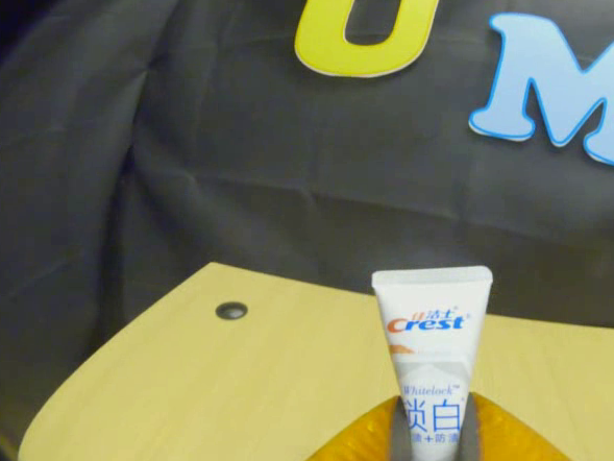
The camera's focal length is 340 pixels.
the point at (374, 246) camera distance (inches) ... 26
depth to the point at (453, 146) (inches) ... 22
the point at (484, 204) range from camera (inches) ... 22
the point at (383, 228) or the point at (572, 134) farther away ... point at (383, 228)
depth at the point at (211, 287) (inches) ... 25
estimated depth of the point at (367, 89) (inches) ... 24
